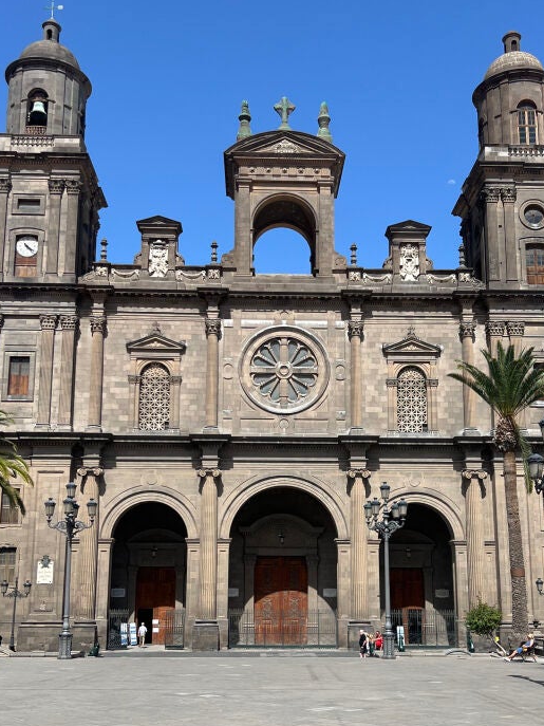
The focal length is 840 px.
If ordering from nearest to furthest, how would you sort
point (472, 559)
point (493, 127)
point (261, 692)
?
1. point (261, 692)
2. point (472, 559)
3. point (493, 127)

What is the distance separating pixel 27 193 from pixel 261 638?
22.6 meters

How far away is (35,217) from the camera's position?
1517 inches

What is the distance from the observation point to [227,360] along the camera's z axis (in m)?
37.6

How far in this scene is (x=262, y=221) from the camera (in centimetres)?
4240

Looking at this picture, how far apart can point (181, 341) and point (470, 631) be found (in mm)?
17556

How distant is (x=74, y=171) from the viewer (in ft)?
127

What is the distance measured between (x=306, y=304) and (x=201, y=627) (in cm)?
1497

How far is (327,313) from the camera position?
126 ft

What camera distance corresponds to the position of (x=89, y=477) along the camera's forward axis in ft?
115

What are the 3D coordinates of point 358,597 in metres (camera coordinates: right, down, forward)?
(3.62, 9.78, 34.15)

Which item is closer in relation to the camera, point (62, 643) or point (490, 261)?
point (62, 643)

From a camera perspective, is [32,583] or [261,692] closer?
[261,692]

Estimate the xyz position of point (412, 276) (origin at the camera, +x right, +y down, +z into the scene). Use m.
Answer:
(6.49, -3.96, 39.09)

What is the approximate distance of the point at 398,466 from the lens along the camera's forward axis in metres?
36.2

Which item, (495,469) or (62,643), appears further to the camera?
(495,469)

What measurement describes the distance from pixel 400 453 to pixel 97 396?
13428mm

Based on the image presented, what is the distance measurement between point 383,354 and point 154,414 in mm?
10609

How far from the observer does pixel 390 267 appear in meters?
39.2

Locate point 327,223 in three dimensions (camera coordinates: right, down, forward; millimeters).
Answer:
(2584, -6360, 39216)

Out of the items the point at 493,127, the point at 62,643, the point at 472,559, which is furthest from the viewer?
the point at 493,127

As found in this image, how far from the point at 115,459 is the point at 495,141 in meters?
23.4

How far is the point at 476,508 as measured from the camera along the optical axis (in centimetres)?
3526
